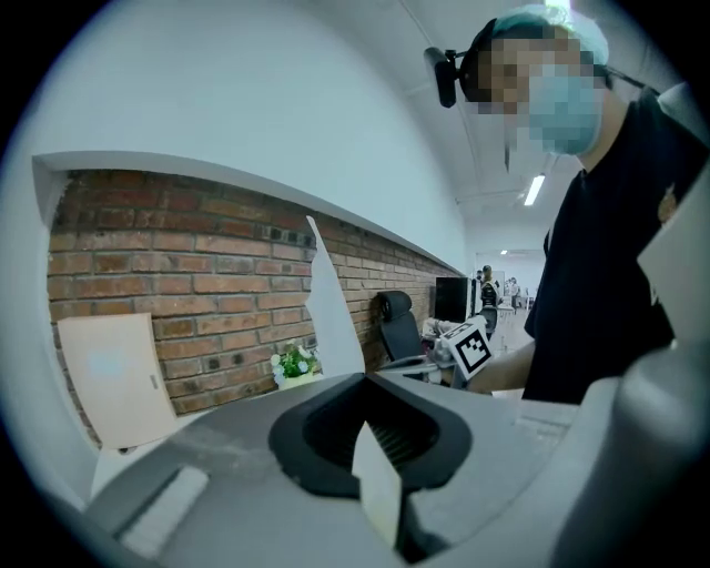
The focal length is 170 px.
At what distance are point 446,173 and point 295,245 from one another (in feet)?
8.861

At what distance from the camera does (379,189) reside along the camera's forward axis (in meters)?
0.754

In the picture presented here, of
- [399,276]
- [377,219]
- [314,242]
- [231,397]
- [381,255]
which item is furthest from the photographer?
[399,276]

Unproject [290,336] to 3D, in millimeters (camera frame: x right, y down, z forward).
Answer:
(-253, 182, 583)

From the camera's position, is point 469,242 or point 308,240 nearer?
point 308,240

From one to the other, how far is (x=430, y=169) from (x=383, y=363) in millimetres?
1901

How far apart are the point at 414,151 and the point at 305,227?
1.218 m

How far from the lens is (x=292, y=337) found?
0.591 meters

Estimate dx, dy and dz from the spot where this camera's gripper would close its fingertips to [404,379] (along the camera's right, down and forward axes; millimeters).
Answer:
(21, 5, -13)

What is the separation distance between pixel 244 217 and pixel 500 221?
181.83 inches

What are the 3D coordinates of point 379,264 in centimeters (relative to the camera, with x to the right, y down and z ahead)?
(13.2, -14.3, 101.4)

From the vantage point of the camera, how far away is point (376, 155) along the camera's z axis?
72.5cm

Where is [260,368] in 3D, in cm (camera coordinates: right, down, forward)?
(-33.4, 27.6, 49.0)

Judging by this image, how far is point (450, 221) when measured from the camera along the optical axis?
84.69 inches

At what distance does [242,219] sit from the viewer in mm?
440

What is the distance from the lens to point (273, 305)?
537 millimetres

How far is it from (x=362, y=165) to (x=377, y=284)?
25.20 inches

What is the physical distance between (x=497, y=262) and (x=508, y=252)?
0.388 meters

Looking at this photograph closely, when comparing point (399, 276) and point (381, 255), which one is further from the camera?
point (399, 276)

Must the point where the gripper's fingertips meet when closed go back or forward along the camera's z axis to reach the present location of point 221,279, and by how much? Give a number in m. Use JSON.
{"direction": "forward", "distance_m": 0.298}

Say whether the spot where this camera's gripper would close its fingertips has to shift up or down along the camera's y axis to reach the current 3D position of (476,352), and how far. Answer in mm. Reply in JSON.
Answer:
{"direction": "down", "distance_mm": 45}

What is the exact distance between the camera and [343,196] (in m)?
0.572

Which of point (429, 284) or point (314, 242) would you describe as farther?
point (429, 284)

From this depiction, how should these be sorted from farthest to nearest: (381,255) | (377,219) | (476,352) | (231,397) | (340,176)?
(381,255) → (377,219) → (340,176) → (231,397) → (476,352)

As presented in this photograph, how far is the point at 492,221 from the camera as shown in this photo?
3139 mm

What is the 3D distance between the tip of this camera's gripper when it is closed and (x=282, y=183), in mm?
493

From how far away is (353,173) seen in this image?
0.603m
